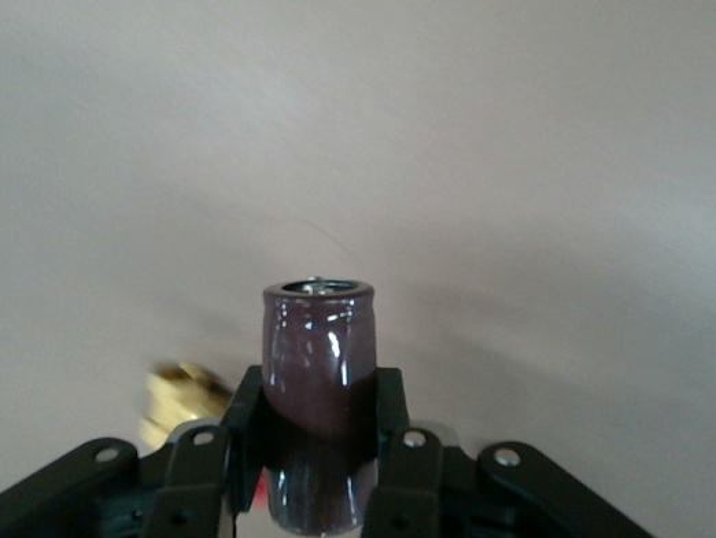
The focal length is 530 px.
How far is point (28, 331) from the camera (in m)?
0.28
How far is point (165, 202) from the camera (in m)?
0.27
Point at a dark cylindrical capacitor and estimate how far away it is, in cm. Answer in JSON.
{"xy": [318, 321], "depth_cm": 13.1}
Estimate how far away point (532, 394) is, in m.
0.25
